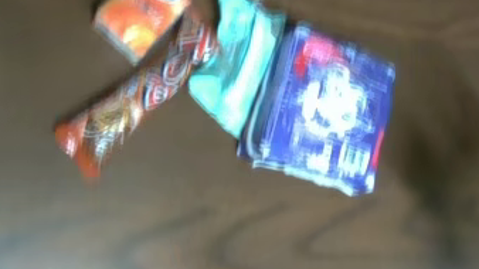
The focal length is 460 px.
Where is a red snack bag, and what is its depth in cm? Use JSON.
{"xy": [91, 133], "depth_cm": 38.6}
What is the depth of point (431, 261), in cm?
52.2
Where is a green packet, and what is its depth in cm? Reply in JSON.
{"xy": [223, 84], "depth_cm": 41.0}
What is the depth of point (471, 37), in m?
0.551
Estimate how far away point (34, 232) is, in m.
0.384
